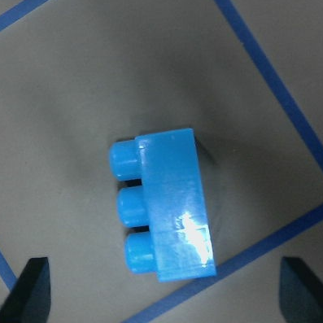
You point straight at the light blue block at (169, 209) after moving 0.6 cm right and 0.1 cm up.
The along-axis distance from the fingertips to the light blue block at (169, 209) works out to 6.9 cm.
